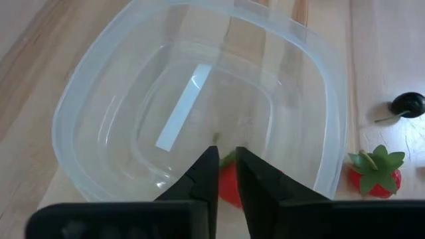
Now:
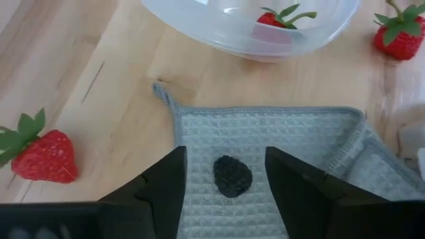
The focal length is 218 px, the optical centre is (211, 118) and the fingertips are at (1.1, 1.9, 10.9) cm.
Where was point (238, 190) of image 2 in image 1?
out of view
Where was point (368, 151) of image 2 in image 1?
out of view
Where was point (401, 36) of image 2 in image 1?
[378, 188]
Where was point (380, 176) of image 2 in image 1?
out of view
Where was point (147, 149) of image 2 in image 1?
out of view
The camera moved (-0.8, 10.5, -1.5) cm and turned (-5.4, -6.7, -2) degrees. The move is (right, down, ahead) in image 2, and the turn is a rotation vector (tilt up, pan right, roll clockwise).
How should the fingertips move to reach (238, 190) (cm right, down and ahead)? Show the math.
Match in image 1: out of view, so can't triangulate
Depth by eye ≈ 13.5 cm
Right of the camera = (x - centre x) * depth / focal length = (238 - 211) * 13.5 / 218 = 1.7 cm
Down from the camera = (y - centre y) * depth / focal length = (190 - 118) * 13.5 / 218 = 4.5 cm
From the fingertips = (right, down, depth) - fingertips = (1.7, 4.5, 13.5) - (1.1, 1.9, 10.9) = (0.6, 2.6, 2.6) cm
Would closing now pinch that exact spot? no
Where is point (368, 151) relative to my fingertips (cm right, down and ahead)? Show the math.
Match in image 1: out of view, so can't triangulate
Depth by eye ≈ 13.7 cm
Right of the camera ≈ 10.0 cm
Down from the camera ≈ 2.2 cm
From the fingertips = (right, down, depth) - fingertips = (10.0, 2.2, 13.7) - (1.1, 1.9, 10.9) = (8.9, 0.3, 2.8) cm
Would closing now pinch that exact spot? no
